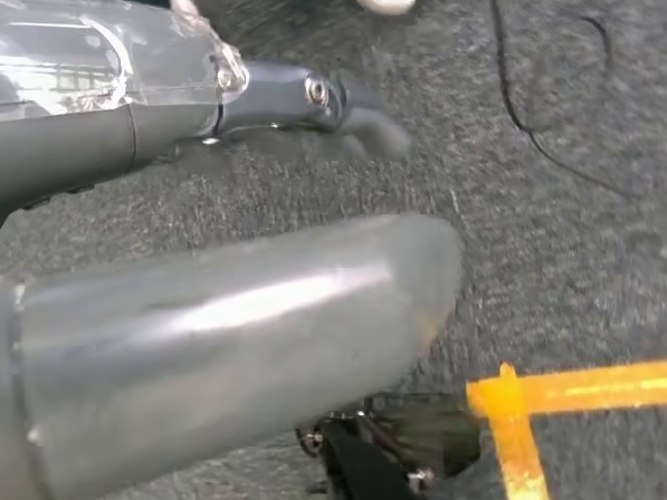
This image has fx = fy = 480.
How much distance separates the camera from the spot at pixel (295, 173), in cm?
Answer:
62 cm
Depth to the spot at pixel (579, 320), please. (Unit: cm)
Answer:
51 cm
Along the camera's optical axis, how much farther is the spot at pixel (291, 205) than the spot at pixel (623, 308), in cm?
Answer:
12 cm
